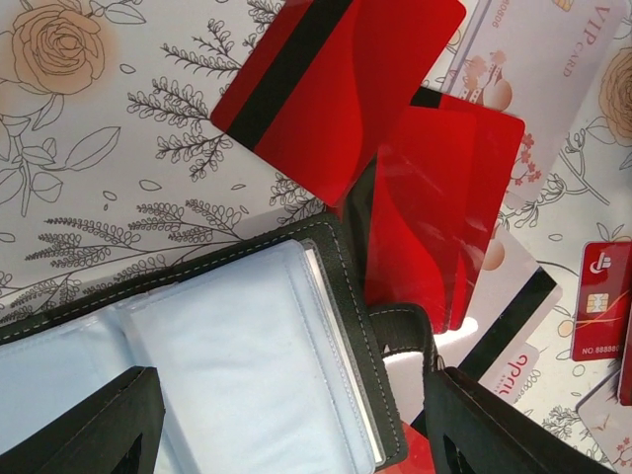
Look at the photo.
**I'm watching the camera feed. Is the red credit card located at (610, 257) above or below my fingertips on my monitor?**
above

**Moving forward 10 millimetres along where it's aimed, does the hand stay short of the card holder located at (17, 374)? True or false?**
true

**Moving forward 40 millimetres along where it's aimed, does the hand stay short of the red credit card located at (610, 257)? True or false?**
true

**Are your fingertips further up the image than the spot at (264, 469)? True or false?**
true

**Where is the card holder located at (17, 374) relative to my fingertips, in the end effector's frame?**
85 millimetres to the left / 22 millimetres down / 27 millimetres forward

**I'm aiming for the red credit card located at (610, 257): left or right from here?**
right

